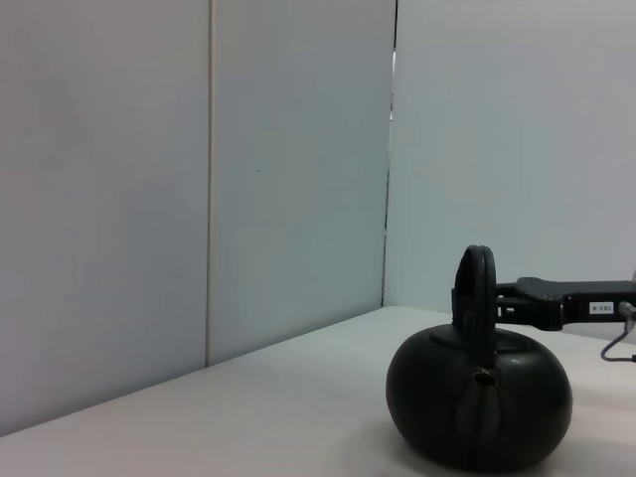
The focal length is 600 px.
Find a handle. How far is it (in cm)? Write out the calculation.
Location: (475, 278)
Edges: (474, 245), (474, 362)
Apparent span = 362 - 245 = 117 px
True span ~ 8.2 cm
Distance = focal length * true span / apparent span = 600 * 8.2 / 117 = 42.1 cm
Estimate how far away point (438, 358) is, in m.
0.429
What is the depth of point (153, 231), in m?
0.574
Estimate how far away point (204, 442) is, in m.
0.469
